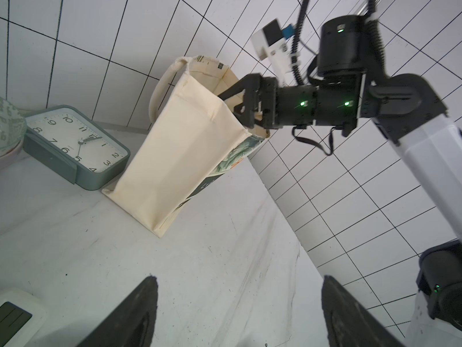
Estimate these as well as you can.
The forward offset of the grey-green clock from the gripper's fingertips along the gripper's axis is two hundred fifty-three millimetres.
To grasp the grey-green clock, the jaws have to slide left.
